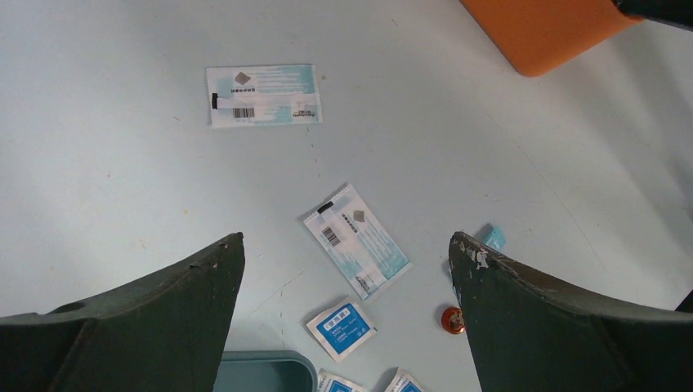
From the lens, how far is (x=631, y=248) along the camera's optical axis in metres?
0.415

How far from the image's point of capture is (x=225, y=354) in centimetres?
28.4

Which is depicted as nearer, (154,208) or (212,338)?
(212,338)

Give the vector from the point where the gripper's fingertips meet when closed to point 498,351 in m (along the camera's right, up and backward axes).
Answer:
(0.045, -0.025, 0.049)

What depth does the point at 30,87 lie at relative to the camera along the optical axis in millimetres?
297

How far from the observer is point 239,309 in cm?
31.4

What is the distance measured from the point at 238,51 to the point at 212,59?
0.085 feet

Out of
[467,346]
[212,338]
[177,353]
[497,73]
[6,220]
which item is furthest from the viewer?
[497,73]

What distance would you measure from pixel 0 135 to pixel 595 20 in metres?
0.515

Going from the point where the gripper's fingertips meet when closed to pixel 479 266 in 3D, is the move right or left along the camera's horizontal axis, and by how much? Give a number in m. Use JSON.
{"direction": "right", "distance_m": 0.044}

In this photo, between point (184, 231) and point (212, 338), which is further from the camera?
point (184, 231)

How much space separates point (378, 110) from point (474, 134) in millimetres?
111

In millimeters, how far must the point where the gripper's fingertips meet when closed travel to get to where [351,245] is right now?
194

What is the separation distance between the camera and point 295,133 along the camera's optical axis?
0.342m

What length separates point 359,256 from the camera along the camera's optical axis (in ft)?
1.121

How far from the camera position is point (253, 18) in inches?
13.60

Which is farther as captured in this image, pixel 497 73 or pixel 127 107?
pixel 497 73

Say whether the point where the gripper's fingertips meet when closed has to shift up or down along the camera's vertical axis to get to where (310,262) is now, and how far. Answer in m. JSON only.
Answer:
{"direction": "down", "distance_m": 0.043}

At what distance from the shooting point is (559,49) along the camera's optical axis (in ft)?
1.151

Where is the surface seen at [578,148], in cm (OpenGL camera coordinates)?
(27.2, 5.7, -41.4)

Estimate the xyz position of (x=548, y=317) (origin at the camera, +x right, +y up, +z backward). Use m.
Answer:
(0.043, -0.026, -0.075)

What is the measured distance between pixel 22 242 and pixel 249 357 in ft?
0.679

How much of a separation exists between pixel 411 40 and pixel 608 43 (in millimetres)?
270

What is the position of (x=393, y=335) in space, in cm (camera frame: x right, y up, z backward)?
(4.3, -13.5, -34.1)

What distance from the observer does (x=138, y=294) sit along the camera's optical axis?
0.272 feet

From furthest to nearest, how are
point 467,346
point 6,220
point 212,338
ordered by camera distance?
point 467,346 → point 6,220 → point 212,338

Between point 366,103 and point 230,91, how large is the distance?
0.133 m
